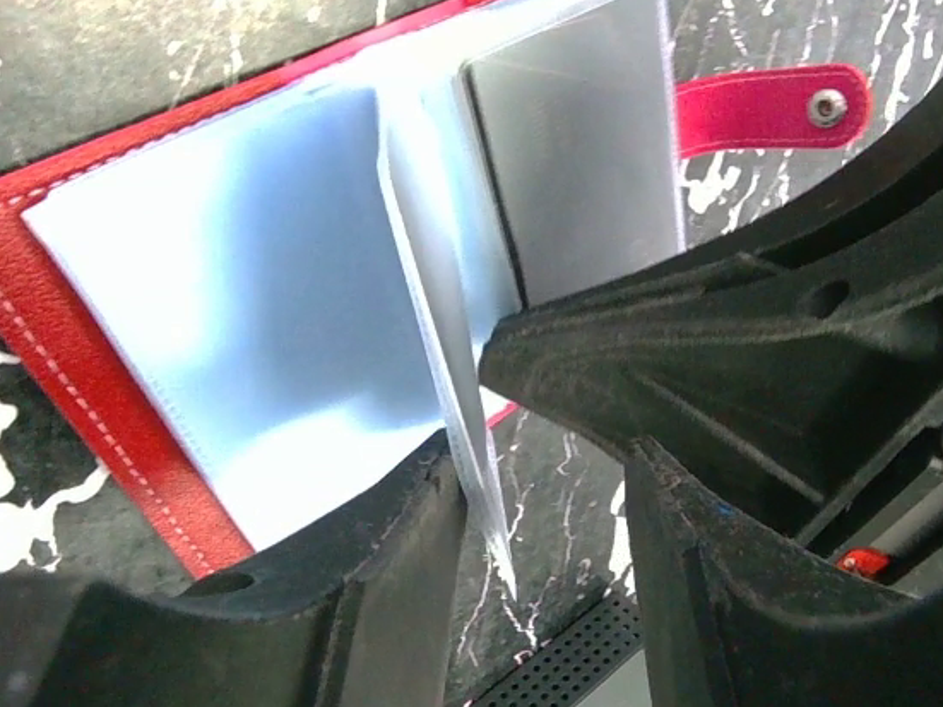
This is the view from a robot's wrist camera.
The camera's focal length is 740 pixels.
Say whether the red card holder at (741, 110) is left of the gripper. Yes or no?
No.
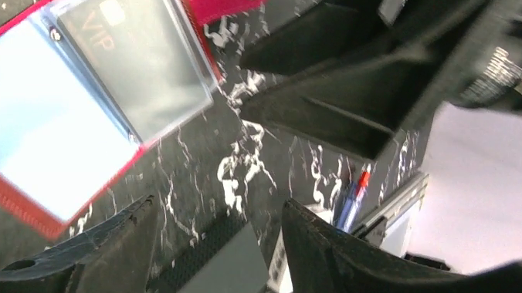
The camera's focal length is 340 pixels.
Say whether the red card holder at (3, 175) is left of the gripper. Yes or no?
Yes.
